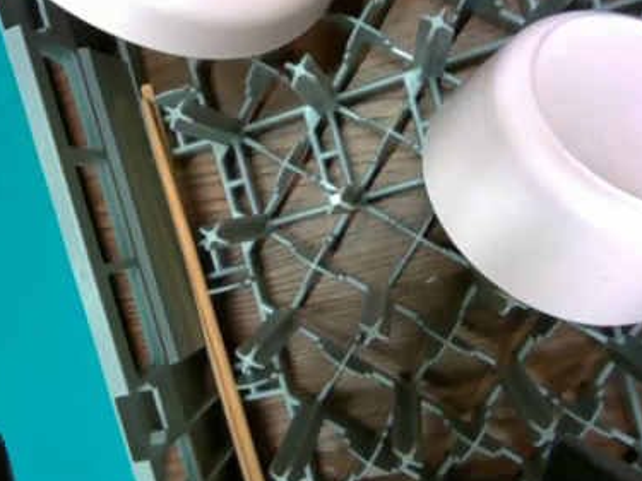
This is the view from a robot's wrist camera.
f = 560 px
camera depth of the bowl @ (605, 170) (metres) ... 0.176
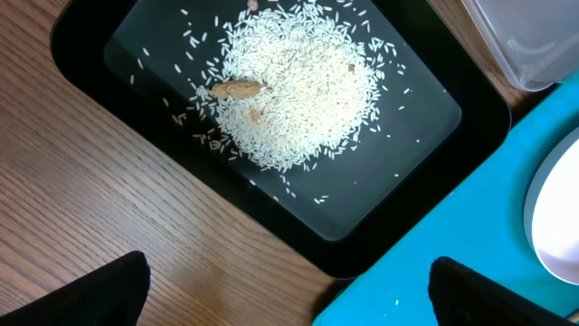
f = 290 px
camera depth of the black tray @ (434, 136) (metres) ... 0.252
